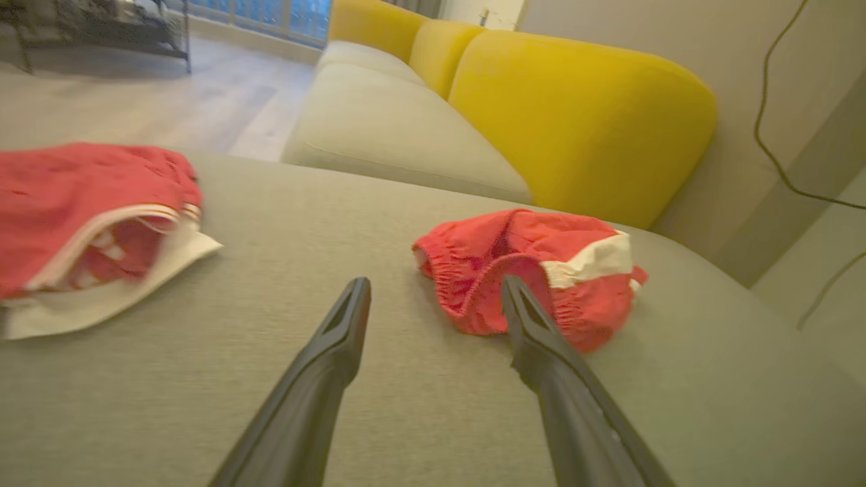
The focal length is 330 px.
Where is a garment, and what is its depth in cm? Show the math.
Location: (541, 243)
Opposite edges: (415, 257), (636, 292)
Span in the image = √((636 − 415)² + (292 − 257)²) = 224 px
Actual span ≈ 19.2 cm
Distance = focal length × actual span ÷ span in the image = 330 × 19.2 ÷ 224 = 28.3 cm
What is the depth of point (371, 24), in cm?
239.9
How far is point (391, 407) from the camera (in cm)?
20.3
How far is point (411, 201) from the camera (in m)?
0.427
